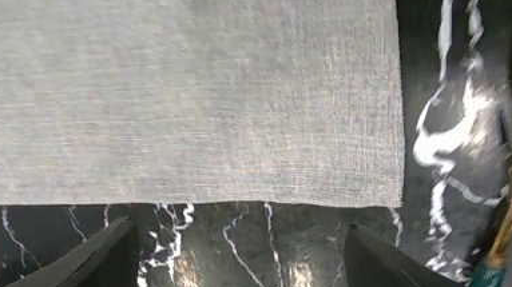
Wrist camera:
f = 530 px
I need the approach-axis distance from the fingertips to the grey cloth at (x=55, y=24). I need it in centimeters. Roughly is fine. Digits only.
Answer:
12
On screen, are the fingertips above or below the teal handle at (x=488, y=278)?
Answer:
Above.
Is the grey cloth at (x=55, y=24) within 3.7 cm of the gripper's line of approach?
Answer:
No.
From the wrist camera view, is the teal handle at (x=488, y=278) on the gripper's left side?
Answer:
No.
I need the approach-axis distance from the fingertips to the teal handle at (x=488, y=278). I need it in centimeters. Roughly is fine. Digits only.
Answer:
2
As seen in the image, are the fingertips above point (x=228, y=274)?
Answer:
Yes.
